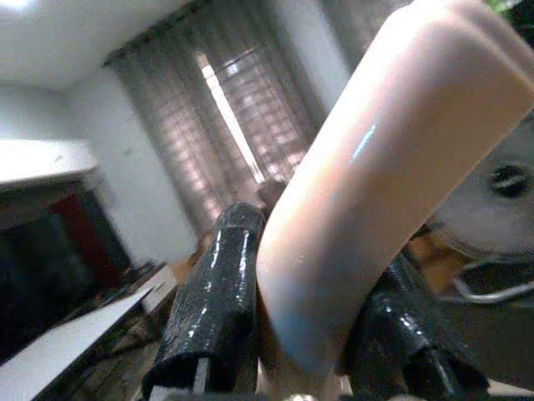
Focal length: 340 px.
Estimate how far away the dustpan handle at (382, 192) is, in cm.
6.0
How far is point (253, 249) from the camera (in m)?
0.069
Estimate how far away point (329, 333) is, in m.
0.064
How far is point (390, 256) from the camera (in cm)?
6.0
